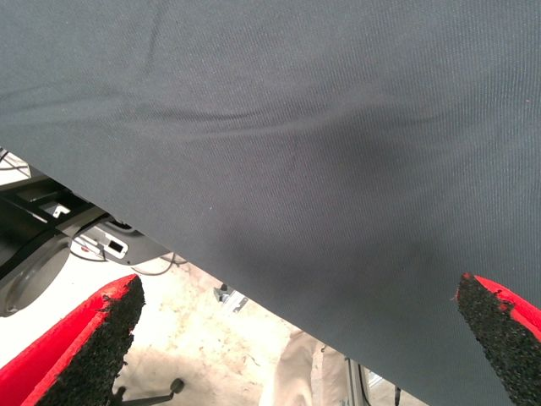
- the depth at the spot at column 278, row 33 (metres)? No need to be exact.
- 0.13 m
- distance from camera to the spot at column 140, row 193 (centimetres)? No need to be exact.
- 17 cm
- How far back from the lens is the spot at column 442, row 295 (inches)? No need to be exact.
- 7 in
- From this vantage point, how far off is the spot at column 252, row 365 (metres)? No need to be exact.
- 1.59 m
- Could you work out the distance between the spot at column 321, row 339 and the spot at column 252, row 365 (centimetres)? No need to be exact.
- 155 cm
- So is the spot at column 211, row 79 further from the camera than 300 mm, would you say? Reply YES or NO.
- NO
